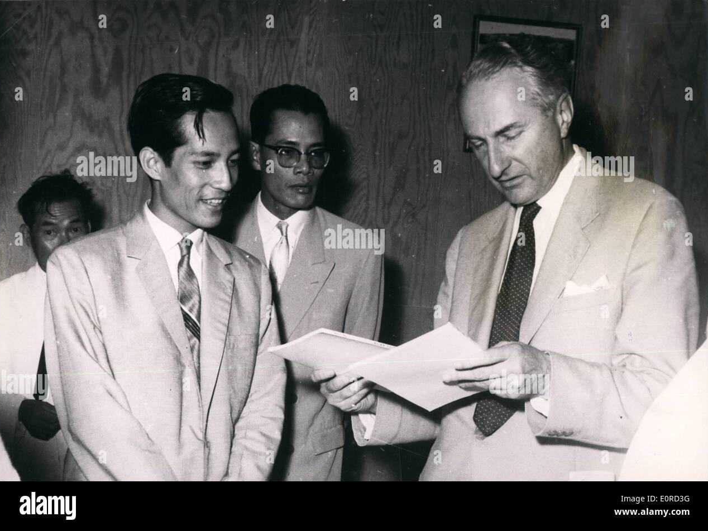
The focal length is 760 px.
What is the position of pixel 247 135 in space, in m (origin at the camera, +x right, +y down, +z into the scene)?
(-0.27, -0.33, 1.94)

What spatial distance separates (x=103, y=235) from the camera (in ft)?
6.12

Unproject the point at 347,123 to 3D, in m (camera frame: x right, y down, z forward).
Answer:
(-0.02, -0.37, 2.00)

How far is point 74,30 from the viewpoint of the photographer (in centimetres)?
199

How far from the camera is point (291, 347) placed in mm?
1711

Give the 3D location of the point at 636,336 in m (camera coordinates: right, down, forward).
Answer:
(0.67, 0.17, 1.81)

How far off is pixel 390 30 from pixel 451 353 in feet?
2.98

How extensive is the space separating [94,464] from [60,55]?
1.05 meters

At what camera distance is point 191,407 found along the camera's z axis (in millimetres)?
1815

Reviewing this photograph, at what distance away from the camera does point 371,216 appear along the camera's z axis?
2014 millimetres

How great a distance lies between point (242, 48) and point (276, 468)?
42.8 inches

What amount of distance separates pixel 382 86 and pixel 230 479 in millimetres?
1079

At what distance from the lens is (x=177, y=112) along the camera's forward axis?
6.15ft

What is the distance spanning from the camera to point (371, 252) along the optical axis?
1.99 m

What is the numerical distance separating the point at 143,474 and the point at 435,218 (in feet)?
3.19

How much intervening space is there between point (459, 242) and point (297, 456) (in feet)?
2.27

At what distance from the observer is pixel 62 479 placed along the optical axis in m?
1.87

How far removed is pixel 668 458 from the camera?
1943 millimetres
